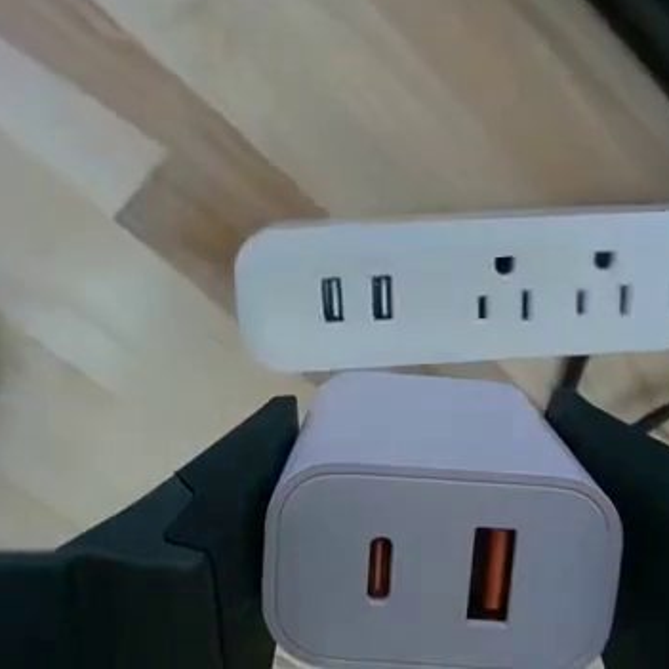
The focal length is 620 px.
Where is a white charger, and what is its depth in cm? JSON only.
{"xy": [443, 534], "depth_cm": 7.0}
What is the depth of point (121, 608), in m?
0.041
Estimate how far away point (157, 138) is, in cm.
18.9
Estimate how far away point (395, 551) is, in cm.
7.1
